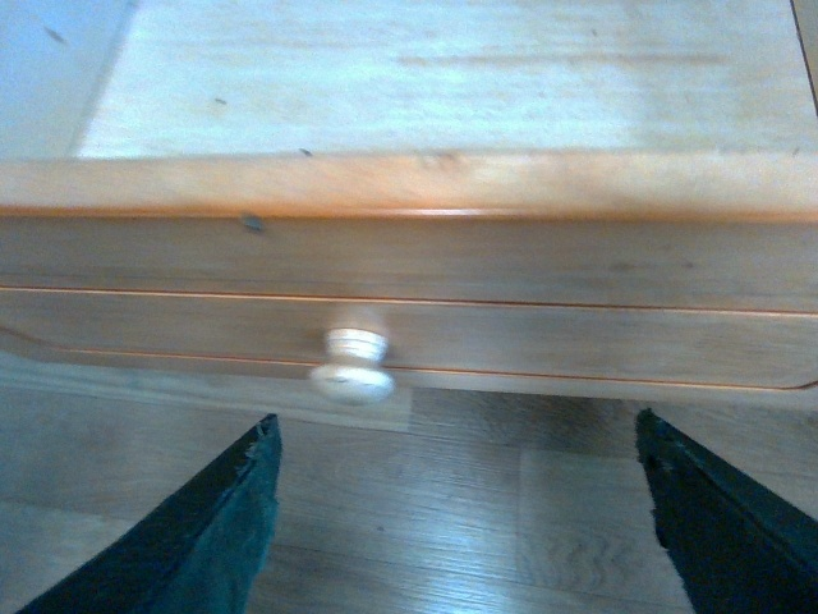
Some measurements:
Whether the knob at (354, 365) is to the gripper's right. (Y/N)
N
Measured only along the gripper's pointing direction, how far away from the fingertips is the knob at (354, 365)? Give it in centimetres. Answer in a sentence.
It's 4 centimeters.
